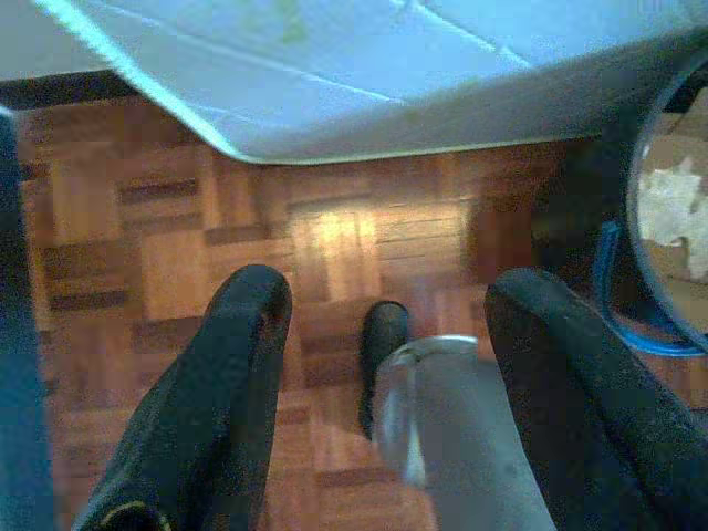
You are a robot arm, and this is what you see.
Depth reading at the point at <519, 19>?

297 mm

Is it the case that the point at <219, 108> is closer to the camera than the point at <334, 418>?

yep

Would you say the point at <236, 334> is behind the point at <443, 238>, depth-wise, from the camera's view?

nope

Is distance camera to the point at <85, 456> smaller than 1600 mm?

yep

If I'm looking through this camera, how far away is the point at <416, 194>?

641 mm

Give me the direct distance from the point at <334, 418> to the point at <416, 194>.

343 mm

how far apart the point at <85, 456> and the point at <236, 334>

752 mm

